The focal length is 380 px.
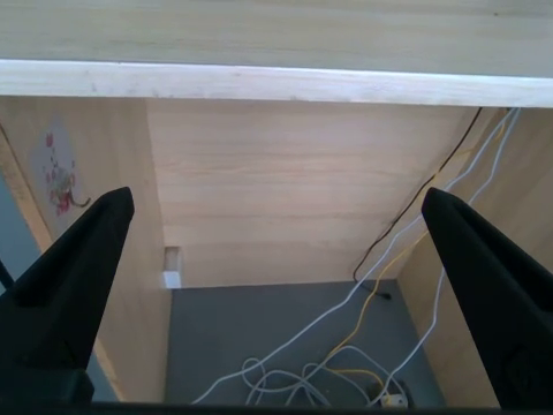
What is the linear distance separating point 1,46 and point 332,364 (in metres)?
1.062

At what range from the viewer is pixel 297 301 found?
3.810 feet

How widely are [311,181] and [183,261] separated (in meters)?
0.426

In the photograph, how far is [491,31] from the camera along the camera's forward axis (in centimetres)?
25.3

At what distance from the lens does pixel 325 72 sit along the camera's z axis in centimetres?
20.5

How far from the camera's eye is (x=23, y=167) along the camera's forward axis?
9.76 inches

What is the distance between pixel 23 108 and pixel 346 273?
3.551 ft

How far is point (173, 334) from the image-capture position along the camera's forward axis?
3.429 ft

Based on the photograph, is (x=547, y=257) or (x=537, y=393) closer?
(x=537, y=393)

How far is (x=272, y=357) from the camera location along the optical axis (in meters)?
1.048

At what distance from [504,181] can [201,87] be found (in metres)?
0.830

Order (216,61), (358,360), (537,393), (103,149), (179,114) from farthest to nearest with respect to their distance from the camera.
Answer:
(358,360), (179,114), (103,149), (216,61), (537,393)

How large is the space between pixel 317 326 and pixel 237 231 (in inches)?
15.15

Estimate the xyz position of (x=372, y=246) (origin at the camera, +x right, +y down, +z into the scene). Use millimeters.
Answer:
(280, 117, 1130)

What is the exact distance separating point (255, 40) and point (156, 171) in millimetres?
641

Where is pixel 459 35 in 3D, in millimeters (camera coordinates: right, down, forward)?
(113, -107, 245)

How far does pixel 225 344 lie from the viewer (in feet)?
3.446

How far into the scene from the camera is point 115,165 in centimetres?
48.1

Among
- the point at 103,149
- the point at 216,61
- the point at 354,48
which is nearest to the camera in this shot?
the point at 216,61

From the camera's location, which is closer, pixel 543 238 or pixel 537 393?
pixel 537 393

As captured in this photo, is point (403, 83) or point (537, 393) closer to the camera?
point (537, 393)

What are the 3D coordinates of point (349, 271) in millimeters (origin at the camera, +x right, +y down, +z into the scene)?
(228, 205, 1206)

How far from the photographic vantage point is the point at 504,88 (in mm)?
229
